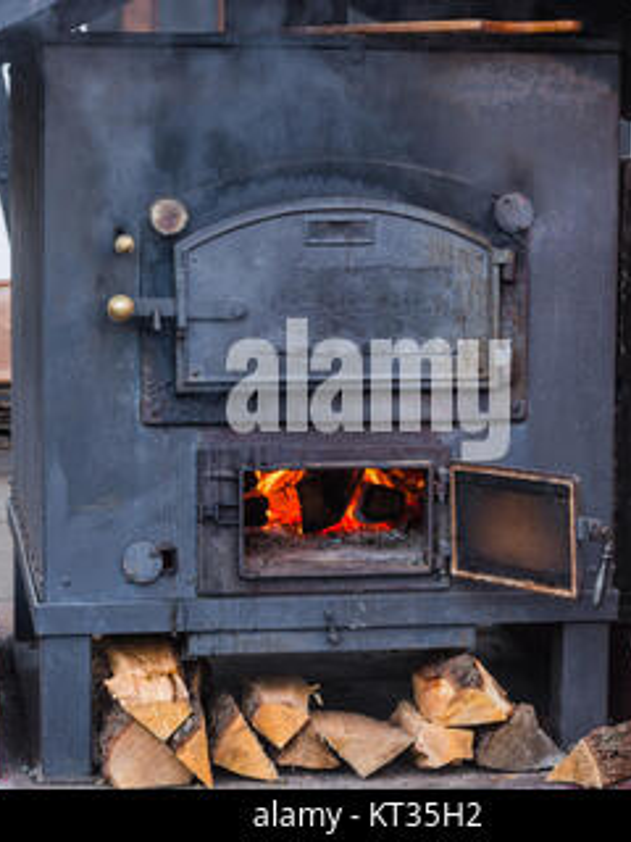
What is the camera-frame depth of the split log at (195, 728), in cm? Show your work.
Opposite edges: (191, 665), (206, 787)
Real size across the view: about 29.8 cm
Size in pixels = sqrt((206 - 191)^2 + (787 - 665)^2) = 123 px
Focal length: about 1500 px
Depth = focal length * real size / size in pixels = 1500 * 29.8 / 123 = 363.4 cm
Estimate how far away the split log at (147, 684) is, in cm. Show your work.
Opposite edges: (161, 640), (161, 739)
Real size across the view: about 24.6 cm
Size in pixels = 739 - 640 = 99 px
Depth = focal length * real size / size in pixels = 1500 * 24.6 / 99 = 372.7 cm
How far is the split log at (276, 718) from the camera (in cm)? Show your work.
Opposite edges: (242, 701), (316, 701)
Real size across the view: about 18.7 cm
Size in pixels = 316 - 242 = 74 px
Depth = focal length * real size / size in pixels = 1500 * 18.7 / 74 = 379.1 cm
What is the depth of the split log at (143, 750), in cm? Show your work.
Opposite edges: (104, 718), (191, 783)
Real size across the view: about 26.3 cm
Size in pixels = sqrt((191 - 104)^2 + (783 - 718)^2) = 109 px
Depth = focal length * real size / size in pixels = 1500 * 26.3 / 109 = 361.9 cm
